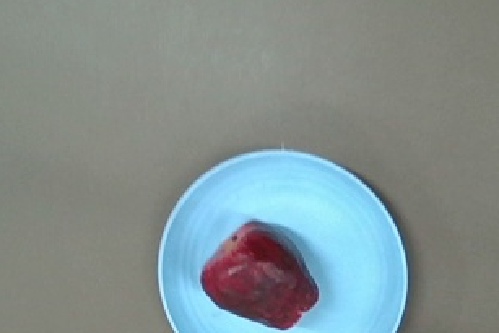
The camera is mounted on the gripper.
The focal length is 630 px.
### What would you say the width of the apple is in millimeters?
80 millimeters

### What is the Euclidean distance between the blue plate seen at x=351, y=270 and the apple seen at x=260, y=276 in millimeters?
87 millimeters

